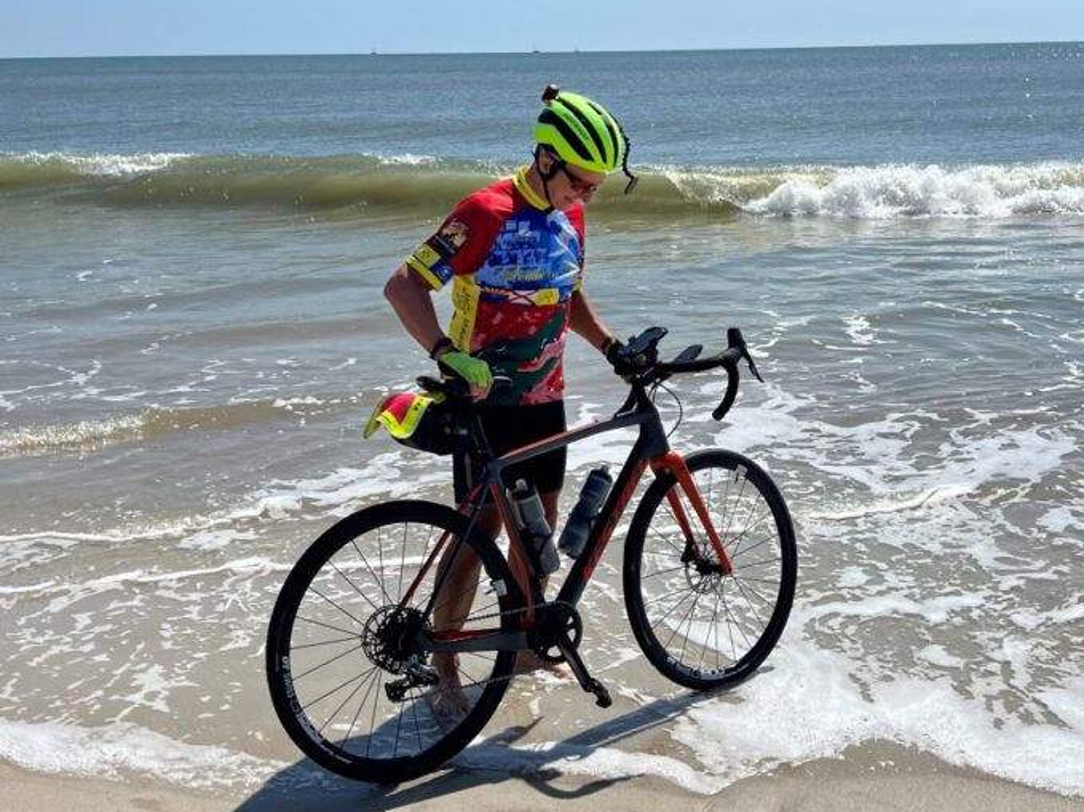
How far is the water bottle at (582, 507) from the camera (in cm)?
421.5
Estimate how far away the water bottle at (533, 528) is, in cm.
404.7
